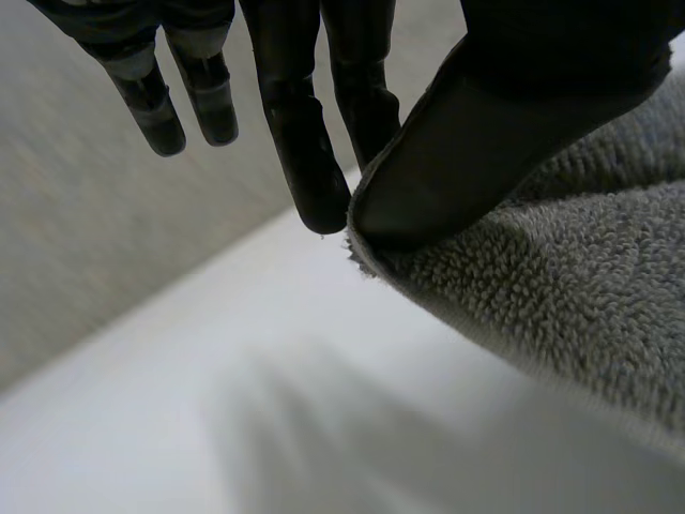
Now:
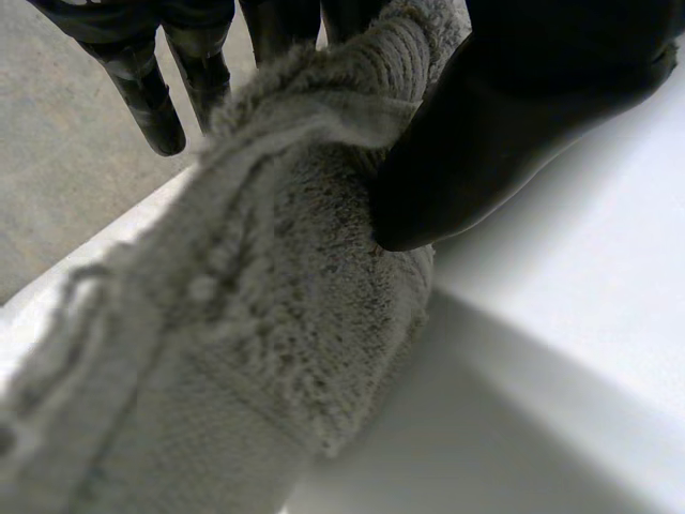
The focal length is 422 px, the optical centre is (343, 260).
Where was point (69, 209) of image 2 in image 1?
[27, 330]
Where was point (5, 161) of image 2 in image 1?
out of view
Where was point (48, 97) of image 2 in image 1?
[25, 206]
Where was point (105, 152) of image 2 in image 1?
[82, 266]
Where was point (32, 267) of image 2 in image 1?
out of view
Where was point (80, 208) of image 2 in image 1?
[42, 329]
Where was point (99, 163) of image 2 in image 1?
[73, 278]
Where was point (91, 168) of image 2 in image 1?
[63, 284]
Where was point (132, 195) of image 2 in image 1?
[107, 314]
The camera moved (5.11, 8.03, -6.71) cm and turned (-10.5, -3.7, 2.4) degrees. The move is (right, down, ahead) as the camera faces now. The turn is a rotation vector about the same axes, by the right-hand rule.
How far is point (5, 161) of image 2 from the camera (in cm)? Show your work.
Same point in image 1: out of view, so can't triangulate
Depth by eye ≈ 56.1 cm
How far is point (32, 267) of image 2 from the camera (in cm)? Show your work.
Same point in image 1: out of view, so can't triangulate
Depth by eye ≈ 61.4 cm
